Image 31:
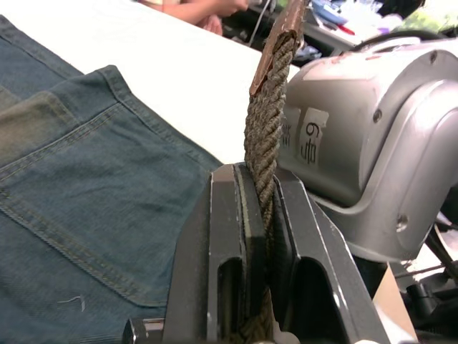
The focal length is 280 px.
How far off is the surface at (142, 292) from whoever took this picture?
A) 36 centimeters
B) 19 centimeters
B)
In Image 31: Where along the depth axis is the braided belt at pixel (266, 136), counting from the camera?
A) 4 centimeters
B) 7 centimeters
B)
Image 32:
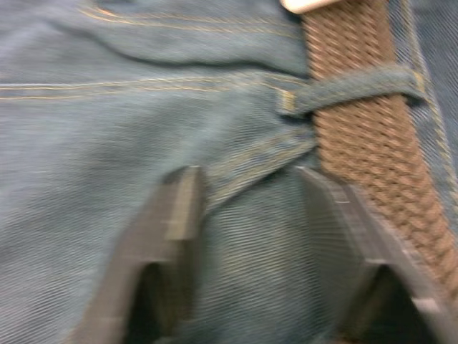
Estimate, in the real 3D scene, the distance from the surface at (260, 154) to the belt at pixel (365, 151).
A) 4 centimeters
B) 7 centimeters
A)
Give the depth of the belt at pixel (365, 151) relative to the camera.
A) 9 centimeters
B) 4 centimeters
A)
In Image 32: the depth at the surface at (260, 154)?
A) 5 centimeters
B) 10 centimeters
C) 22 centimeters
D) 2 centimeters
B)
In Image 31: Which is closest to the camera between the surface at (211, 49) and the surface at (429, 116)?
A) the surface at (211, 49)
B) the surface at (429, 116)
B)
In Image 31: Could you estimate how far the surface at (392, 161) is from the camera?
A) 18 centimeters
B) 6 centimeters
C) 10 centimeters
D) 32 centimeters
C)
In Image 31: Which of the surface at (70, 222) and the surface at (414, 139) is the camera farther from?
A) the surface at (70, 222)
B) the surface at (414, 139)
A)
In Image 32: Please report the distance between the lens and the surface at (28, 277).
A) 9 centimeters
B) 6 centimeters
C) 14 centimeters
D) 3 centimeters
A)
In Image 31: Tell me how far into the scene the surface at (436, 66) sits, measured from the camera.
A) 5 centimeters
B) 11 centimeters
B)
